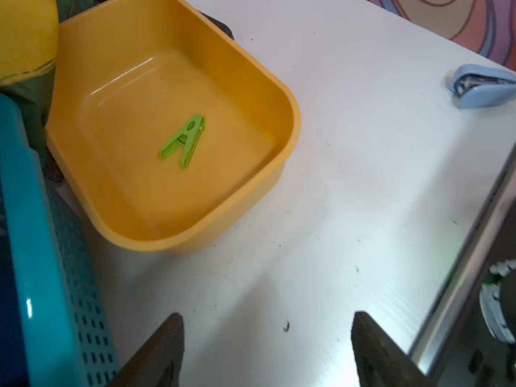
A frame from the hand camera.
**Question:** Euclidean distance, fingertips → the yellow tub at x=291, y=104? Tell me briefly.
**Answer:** My estimate: 14.8 centimeters.

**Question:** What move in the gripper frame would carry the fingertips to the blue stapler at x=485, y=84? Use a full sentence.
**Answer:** It's 22.5 centimeters to the right, 6.6 centimeters up and 20.9 centimeters forward in the gripper's frame.

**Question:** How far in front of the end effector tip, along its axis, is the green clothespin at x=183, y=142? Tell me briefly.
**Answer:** Still 17.7 centimeters.

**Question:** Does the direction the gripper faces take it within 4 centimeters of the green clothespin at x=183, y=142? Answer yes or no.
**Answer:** No.

